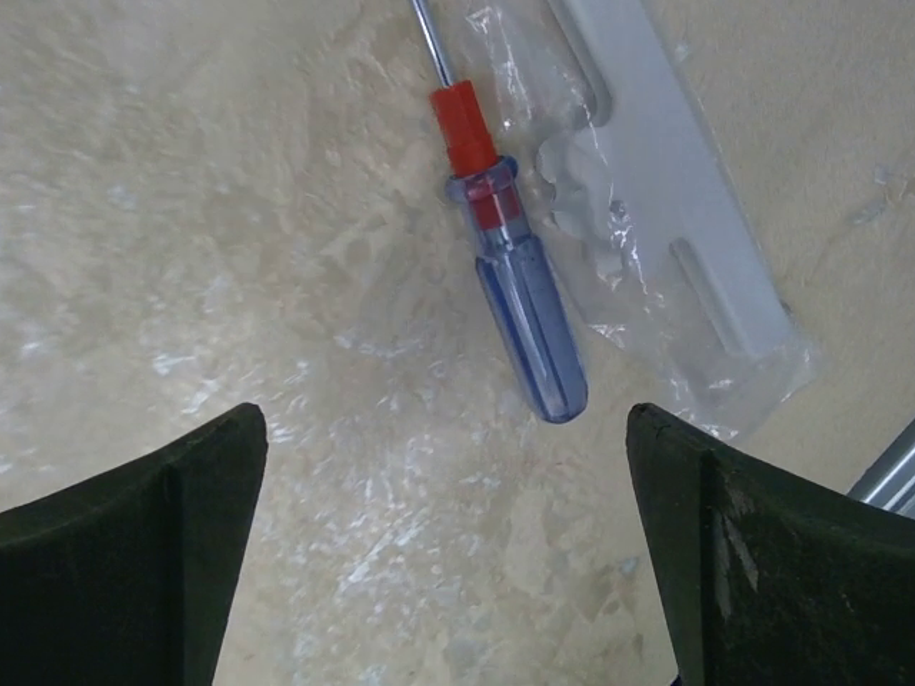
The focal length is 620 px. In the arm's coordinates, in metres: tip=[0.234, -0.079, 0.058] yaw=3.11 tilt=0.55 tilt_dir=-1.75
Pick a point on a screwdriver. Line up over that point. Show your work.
Screwdriver: at (481, 186)
Spot straight below the gripper: (434, 348)
Error right in the image ≈ 0.012 m
Error up in the image ≈ 0.051 m
Image right, in the arm's axes = (cos(yaw), sin(yaw)) = (cos(3.11), sin(3.11)) = (-1.000, 0.032)
Image up, in the arm's axes = (-sin(yaw), cos(yaw)) = (-0.032, -1.000)
Move = error right × image right + error up × image up = 0.012 × (-1.000, 0.032) + 0.051 × (-0.032, -1.000) = (-0.014, -0.051) m
New position = tip + move = (0.234, -0.079) + (-0.014, -0.051) = (0.220, -0.130) m
Distance to move = √((-0.014)² + (-0.051)²) = 0.053 m
Lined up to begin with (within 0.02 m)? 0.053 ≥ 0.02, so no
